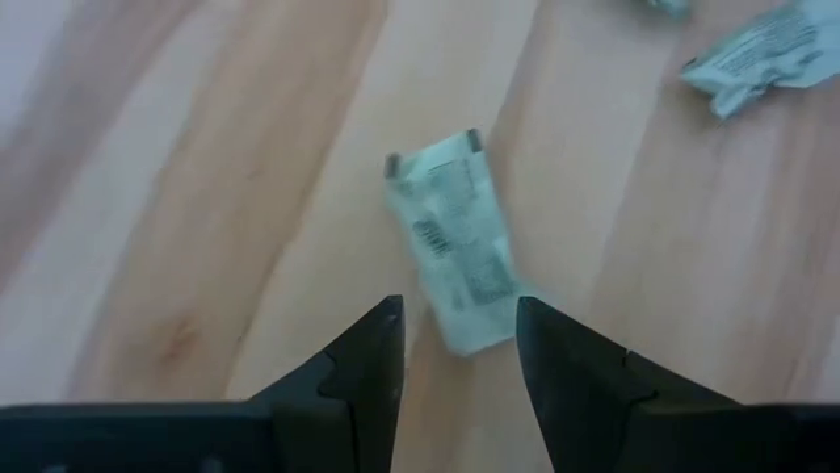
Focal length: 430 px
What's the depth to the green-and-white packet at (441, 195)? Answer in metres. 0.126
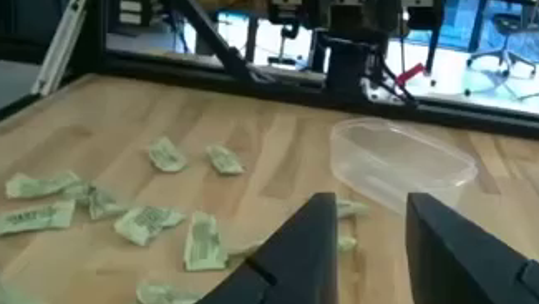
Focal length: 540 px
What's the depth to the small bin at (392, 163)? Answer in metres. 0.547
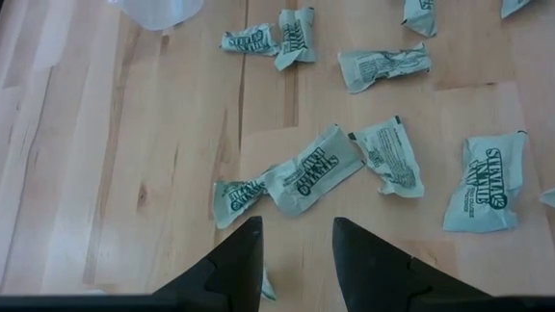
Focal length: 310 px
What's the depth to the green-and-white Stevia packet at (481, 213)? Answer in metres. 0.161
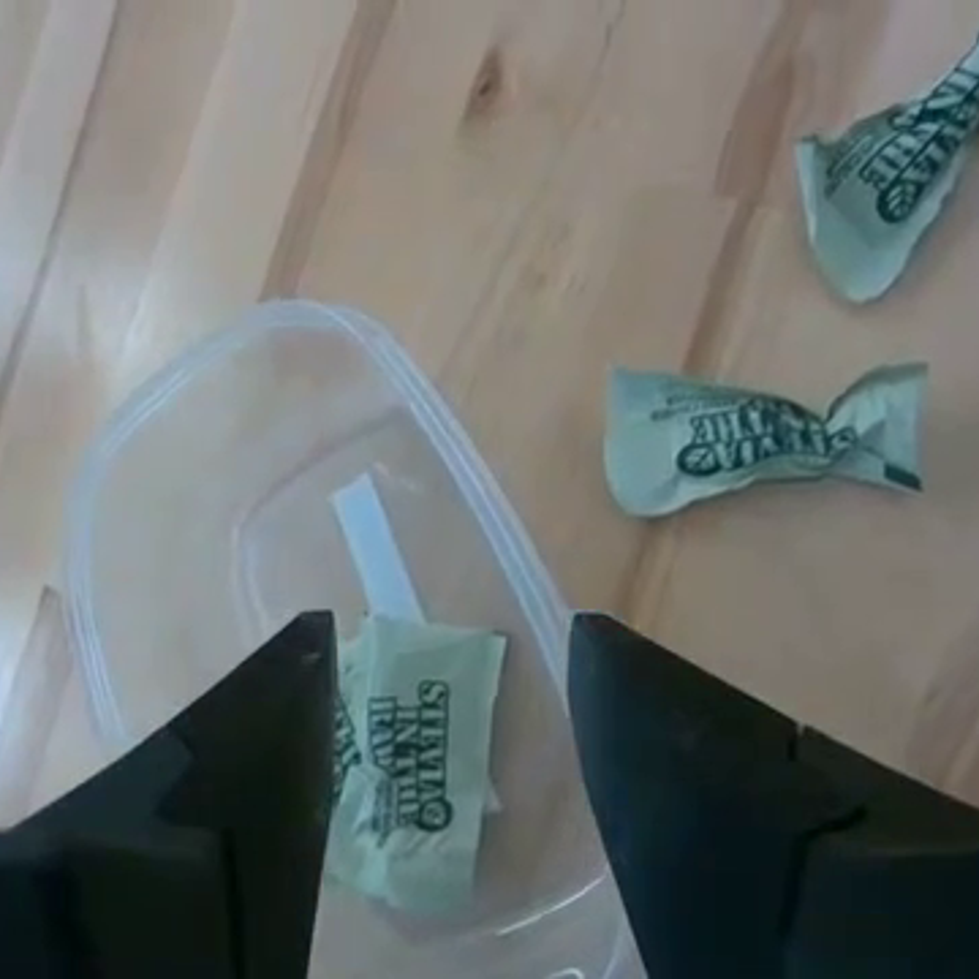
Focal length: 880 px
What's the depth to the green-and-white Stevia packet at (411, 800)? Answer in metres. 0.186
